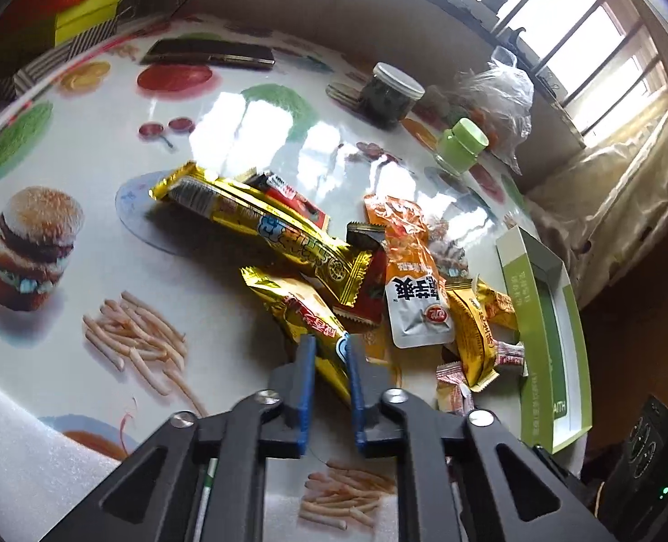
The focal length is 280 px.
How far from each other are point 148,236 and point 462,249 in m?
0.257

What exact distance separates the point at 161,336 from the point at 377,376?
10.1 cm

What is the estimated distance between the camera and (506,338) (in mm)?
223

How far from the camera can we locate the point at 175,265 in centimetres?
13.1

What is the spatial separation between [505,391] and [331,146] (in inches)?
10.58

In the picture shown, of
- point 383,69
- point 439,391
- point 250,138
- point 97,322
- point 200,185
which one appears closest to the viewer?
point 97,322

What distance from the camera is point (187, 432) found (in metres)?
0.058

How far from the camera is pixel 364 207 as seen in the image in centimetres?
21.2

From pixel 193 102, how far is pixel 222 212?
0.482ft

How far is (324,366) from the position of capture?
11.9 cm

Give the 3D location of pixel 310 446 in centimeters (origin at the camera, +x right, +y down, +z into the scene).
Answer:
(-1.2, 8.8, 12.0)

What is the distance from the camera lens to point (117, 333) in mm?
103

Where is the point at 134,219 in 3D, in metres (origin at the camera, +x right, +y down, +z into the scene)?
(-0.115, -0.030, 0.129)

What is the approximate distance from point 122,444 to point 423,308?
18.6 cm

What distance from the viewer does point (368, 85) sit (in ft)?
0.946

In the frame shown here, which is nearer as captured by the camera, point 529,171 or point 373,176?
point 373,176

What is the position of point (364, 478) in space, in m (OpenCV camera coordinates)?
(0.018, 0.114, 0.121)

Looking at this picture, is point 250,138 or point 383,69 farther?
point 383,69

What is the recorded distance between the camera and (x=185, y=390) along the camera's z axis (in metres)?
0.107

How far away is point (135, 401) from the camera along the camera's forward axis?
94 mm

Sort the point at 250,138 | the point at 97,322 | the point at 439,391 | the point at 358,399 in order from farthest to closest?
the point at 250,138 → the point at 439,391 → the point at 97,322 → the point at 358,399

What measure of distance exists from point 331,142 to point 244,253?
0.145 meters
